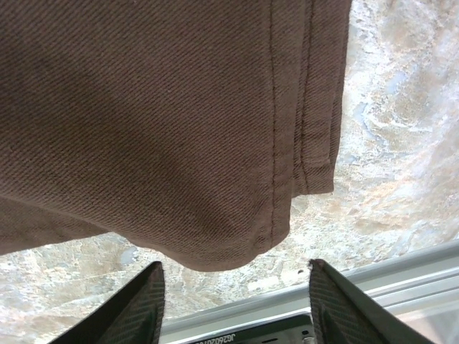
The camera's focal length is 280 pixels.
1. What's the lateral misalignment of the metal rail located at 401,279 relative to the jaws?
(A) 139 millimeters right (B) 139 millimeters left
(A) 139 millimeters right
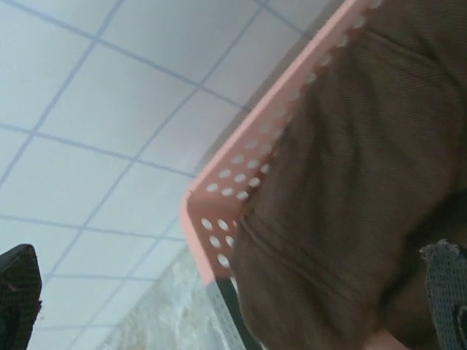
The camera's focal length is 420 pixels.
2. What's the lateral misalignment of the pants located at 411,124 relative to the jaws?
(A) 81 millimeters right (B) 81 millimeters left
(A) 81 millimeters right
